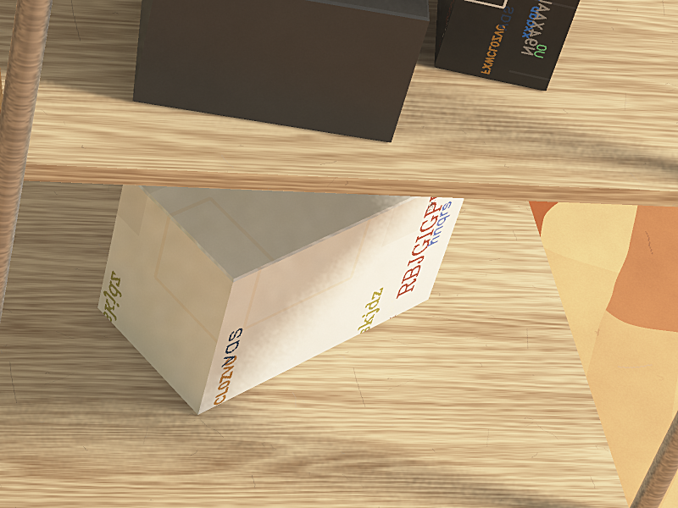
i need the depth for the spot at [512, 256]
Measure in centimetres. Answer in JSON.
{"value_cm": 97.7}

How big is the depth gap between the spot at [514, 207] and the box located at [262, 277] in centimetres? Answer in JSON.
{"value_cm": 17.1}

The spot at [322, 201] — depth in centimetres? Answer in JSON.
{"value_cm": 85.9}

Please estimate how far the box located at [262, 277] lies from the spot at [322, 201]. Measure in centimetres. Answer in JSON.
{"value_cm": 4.7}

Which object has the greater depth, the spot at [41, 90] or the spot at [336, 284]? Answer in JSON.
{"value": "spot at [336, 284]"}

Does the gap between the lens and the spot at [318, 481] exceed 170 cm? Answer in JSON.
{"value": false}

